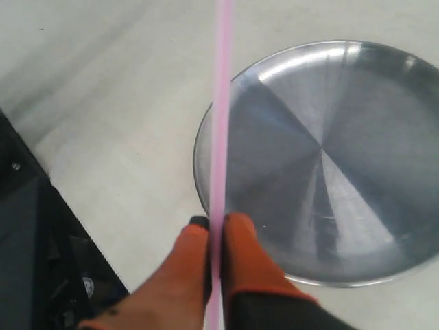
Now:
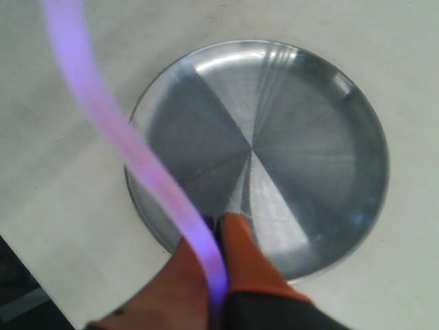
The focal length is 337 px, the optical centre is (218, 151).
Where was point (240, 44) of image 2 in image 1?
[304, 48]
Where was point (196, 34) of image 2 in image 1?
[261, 47]
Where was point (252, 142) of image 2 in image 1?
[321, 142]
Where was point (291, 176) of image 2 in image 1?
[369, 173]
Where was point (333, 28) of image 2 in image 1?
[407, 19]
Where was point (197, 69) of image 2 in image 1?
[261, 77]
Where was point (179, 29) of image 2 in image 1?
[244, 45]
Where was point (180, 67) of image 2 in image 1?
[245, 78]
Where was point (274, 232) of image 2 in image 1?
[353, 233]
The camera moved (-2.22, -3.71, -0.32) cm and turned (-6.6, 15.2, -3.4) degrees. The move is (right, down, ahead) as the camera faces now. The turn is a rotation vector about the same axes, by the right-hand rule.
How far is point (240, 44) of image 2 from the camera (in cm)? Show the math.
Match in image 1: (304, 48)
Lens distortion: small
Without the rotation = (304, 48) rotated by (6.6, -15.2, 3.4) degrees = (221, 11)
Disparity in y = 11 - 44 = -33 px
Pixels from centre = 11 - 151 = -140 px
Depth = (focal length * move down - pixels from centre * move ahead) / disparity = (337 * (-3.71) - (-140) * (-0.32)) / (-33) = (-1250.27 - 44.8) / (-33) = -1295.07 / (-33) = 39.2 cm
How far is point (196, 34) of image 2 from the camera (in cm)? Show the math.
Match in image 1: (261, 47)
Lens distortion: small
Without the rotation = (261, 47) rotated by (6.6, -15.2, 3.4) degrees = (179, 3)
Disparity in y = 3 - 34 = -31 px
Pixels from centre = 3 - 151 = -148 px
Depth = (focal length * move down - pixels from centre * move ahead) / disparity = (337 * (-3.71) - (-148) * (-0.32)) / (-31) = (-1250.27 - 47.36) / (-31) = -1297.63 / (-31) = 41.9 cm
